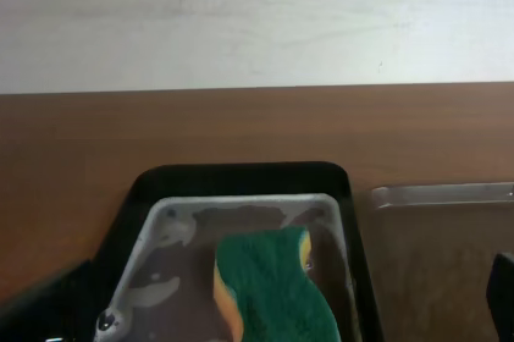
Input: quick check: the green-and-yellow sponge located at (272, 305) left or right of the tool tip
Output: Left
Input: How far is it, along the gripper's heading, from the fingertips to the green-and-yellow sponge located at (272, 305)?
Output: About 4.1 in
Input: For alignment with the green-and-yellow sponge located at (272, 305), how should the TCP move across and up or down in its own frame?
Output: 0.6 in left, then 5.1 in down
